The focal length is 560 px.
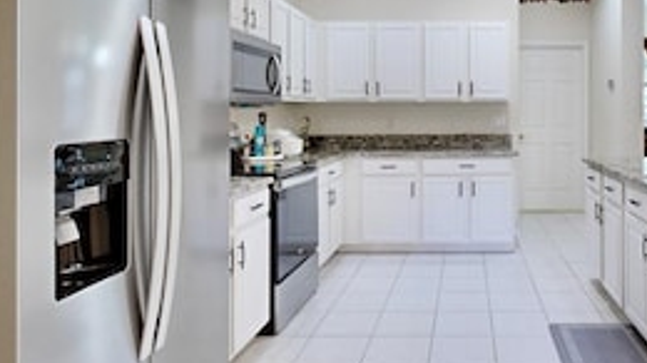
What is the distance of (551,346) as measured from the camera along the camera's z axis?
295 centimetres

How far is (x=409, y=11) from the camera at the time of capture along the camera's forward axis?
17.8ft

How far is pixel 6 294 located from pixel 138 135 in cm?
45

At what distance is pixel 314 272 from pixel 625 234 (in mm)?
2121

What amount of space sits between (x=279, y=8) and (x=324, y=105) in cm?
174

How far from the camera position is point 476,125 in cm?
554

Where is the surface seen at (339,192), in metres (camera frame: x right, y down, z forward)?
(0.22, 0.07, 5.00)

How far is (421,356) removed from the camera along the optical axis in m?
3.01

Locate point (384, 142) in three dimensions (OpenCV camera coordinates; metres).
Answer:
(0.68, -0.41, 5.72)

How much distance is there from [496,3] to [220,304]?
4165 millimetres

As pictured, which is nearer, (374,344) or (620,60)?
(374,344)

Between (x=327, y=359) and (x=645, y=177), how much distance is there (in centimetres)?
190

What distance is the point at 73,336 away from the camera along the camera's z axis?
4.89 ft

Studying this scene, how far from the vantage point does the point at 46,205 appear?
1368mm

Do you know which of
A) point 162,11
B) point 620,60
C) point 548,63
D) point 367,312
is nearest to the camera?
point 162,11

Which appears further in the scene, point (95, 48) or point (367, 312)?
point (367, 312)

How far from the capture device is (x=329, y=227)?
4.73m

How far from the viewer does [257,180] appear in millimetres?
3279

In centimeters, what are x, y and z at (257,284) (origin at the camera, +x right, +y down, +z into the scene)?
(-28, 52, 326)

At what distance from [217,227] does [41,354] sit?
82 centimetres

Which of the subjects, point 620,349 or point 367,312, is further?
point 367,312

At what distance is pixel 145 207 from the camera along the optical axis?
1.65 meters

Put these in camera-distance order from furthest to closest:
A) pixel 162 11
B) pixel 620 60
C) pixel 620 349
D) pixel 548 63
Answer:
pixel 548 63 → pixel 620 60 → pixel 620 349 → pixel 162 11
